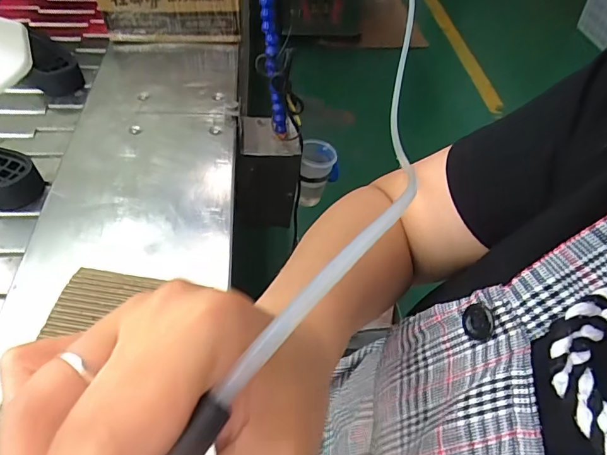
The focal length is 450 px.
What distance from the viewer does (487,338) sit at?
231 mm

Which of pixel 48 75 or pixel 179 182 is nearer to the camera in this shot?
pixel 179 182

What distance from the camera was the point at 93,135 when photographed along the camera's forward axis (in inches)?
26.62

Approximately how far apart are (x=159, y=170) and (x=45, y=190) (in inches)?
7.27

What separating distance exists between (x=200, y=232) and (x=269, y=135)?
251 millimetres

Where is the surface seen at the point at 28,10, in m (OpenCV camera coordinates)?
(-0.610, -0.482, 0.990)

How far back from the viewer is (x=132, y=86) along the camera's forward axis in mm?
755

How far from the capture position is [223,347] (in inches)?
4.67

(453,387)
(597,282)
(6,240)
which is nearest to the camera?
(597,282)

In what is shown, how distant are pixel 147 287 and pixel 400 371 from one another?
0.338 m

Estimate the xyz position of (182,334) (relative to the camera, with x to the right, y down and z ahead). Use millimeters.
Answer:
(-33, 29, 120)

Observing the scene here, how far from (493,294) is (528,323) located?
0.022m

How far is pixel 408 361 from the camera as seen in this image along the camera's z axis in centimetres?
27.0

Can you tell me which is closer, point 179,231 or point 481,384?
point 481,384

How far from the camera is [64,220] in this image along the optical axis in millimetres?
583

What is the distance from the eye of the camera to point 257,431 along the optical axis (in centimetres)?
12.9

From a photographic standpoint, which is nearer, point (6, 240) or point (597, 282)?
point (597, 282)

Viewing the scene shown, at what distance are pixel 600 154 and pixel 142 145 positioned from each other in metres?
0.599

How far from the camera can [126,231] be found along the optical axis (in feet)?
1.923

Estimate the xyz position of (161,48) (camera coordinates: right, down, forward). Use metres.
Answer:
(-0.272, -0.344, 0.857)

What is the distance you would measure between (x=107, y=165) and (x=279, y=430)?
59.4cm

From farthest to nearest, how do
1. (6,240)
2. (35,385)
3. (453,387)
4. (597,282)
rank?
(6,240)
(453,387)
(597,282)
(35,385)

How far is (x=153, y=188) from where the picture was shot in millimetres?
612
